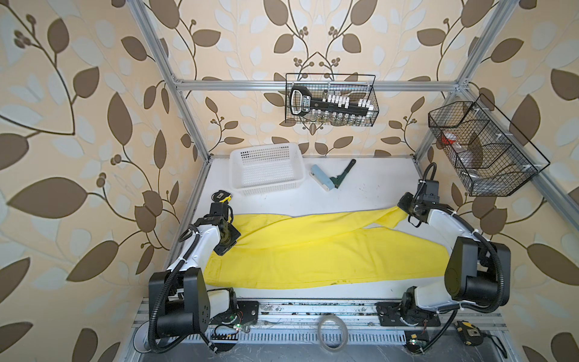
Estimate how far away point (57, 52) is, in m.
0.512
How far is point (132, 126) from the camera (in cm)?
73.1
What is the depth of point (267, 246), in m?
0.921
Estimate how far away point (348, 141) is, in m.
1.187
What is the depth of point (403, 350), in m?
0.694
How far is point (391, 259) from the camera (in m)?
0.878
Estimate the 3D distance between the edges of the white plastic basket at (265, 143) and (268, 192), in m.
0.274
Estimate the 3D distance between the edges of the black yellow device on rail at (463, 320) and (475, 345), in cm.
6.7
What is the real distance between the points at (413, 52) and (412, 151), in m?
0.555
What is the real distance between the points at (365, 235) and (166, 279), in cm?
72.8
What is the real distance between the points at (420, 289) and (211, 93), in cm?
107.2
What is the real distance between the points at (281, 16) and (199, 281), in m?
0.837
